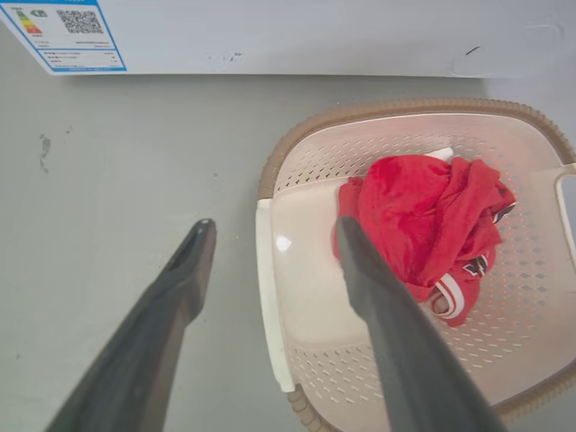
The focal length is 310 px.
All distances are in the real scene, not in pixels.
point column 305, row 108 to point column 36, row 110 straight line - 32.4 centimeters.
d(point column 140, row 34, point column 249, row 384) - 37.8 centimeters.
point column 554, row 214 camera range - 30.5 centimeters.
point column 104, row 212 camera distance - 34.7 centimeters.
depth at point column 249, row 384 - 35.9 centimeters.
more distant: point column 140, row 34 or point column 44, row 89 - Point column 44, row 89.
